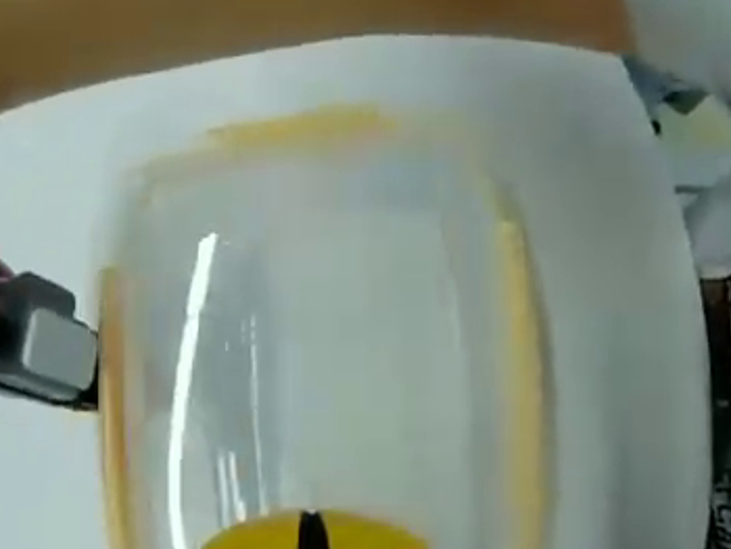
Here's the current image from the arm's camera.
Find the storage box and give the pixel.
(x=322, y=372)
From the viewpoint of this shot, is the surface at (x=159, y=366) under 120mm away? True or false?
false
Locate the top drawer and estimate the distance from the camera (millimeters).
not in this picture
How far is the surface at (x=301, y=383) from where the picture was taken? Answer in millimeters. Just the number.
205
